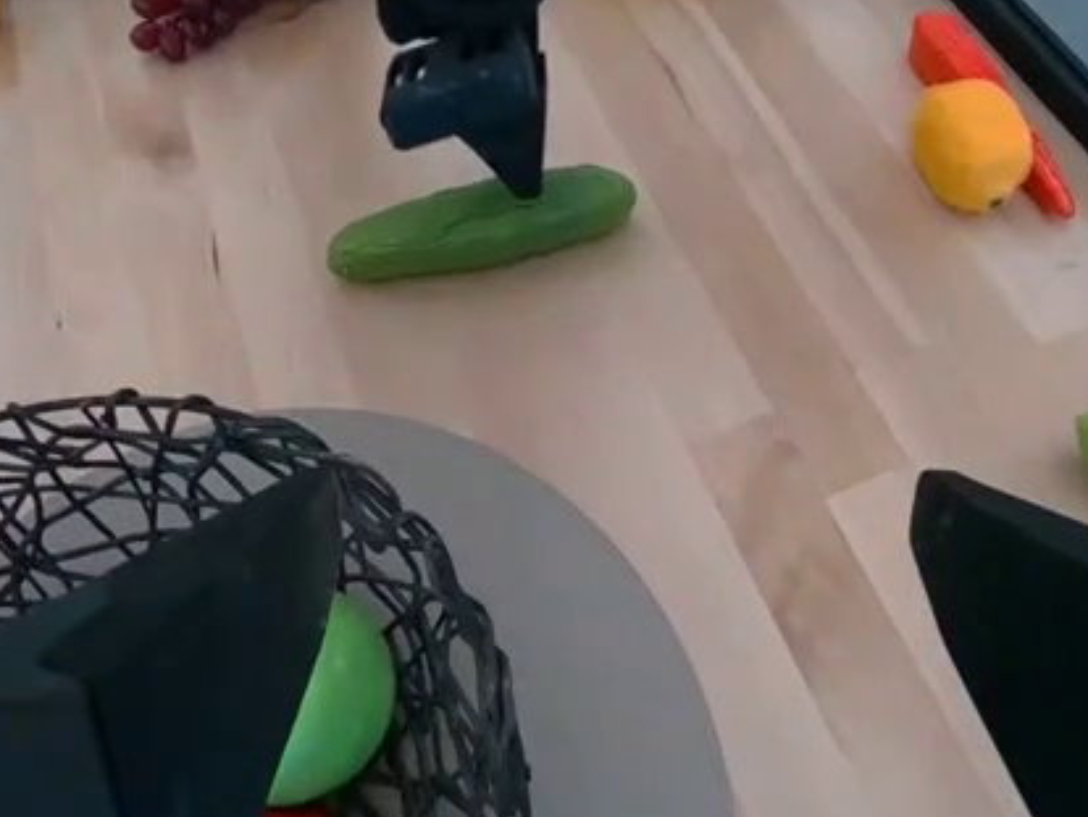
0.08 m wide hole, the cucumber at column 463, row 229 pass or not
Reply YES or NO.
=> YES
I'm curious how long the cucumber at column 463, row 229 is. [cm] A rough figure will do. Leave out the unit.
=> 16
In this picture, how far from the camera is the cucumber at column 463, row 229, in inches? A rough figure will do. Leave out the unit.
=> 17
